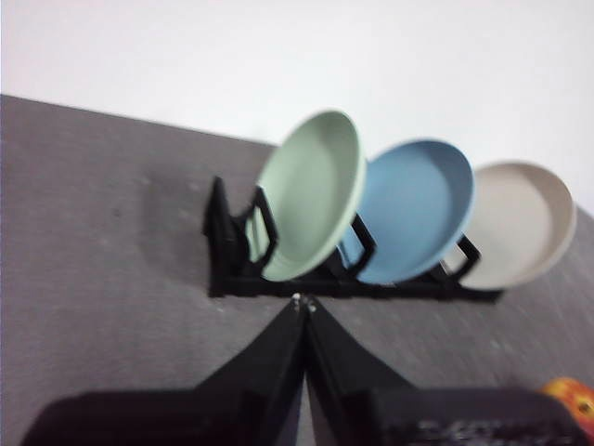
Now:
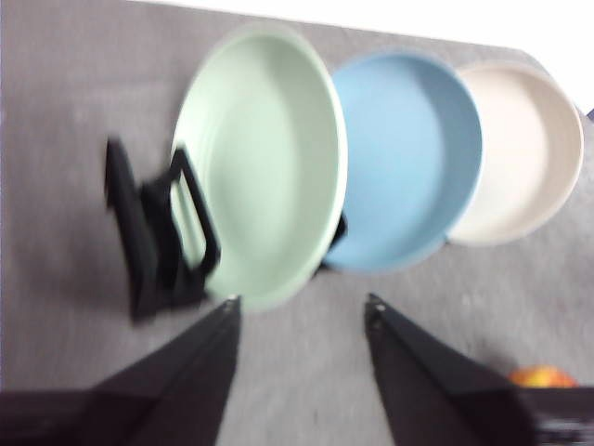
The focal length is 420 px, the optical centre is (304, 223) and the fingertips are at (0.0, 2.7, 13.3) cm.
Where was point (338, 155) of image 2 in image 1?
[356, 174]
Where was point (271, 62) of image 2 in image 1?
[326, 130]
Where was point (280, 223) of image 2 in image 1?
[318, 231]
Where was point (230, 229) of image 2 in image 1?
[286, 239]
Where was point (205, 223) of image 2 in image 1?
[270, 224]
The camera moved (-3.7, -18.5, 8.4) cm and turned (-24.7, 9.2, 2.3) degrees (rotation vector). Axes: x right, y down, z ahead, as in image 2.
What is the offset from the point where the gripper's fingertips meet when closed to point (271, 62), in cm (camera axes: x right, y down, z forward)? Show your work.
Same point in image 1: (326, 130)
Lens distortion: small
Corrected for the turn = (326, 130) rotated by (24.7, -9.2, -2.3) degrees = (246, -97)
Shift in y = -97 - 62 = -159 px
Pixels from centre = -97 - 223 = -320 px
Depth = (focal length * move down - pixels from centre * move ahead) / shift = (420 * (-18.5) - (-320) * 8.4) / (-159) = (-7770 - (-2688)) / (-159) = -5082 / (-159) = 32.0 cm
Right of the camera = (x - centre x) * depth / focal length = (271 - 304) * 32.0 / 420 = -2.5 cm
Down from the camera = (y - centre y) * depth / focal length = (62 - 223) * 32.0 / 420 = -12.3 cm
From the fingertips = (right, down, depth) - fingertips = (-2.5, -12.3, 32.0) - (0.0, 2.7, 13.3) = (-2.5, -15.0, 18.7) cm
If I closed now, would that point be between the fingertips? no
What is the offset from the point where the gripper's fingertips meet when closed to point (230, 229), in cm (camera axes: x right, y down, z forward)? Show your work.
Same point in image 1: (286, 239)
Lens distortion: small
Corrected for the turn = (286, 239) rotated by (24.7, -9.2, -2.3) degrees = (209, 49)
Shift in y = 49 - 229 = -180 px
Pixels from centre = 49 - 223 = -174 px
Depth = (focal length * move down - pixels from centre * move ahead) / shift = (420 * (-18.5) - (-174) * 8.4) / (-180) = (-7770 - (-1461.6)) / (-180) = -6308.4 / (-180) = 35.0 cm
Right of the camera = (x - centre x) * depth / focal length = (230 - 304) * 35.0 / 420 = -6.2 cm
Down from the camera = (y - centre y) * depth / focal length = (229 - 223) * 35.0 / 420 = 0.5 cm
From the fingertips = (right, down, depth) - fingertips = (-6.2, 0.5, 35.0) - (0.0, 2.7, 13.3) = (-6.2, -2.2, 21.7) cm
If I closed now, would that point be between the fingertips? no
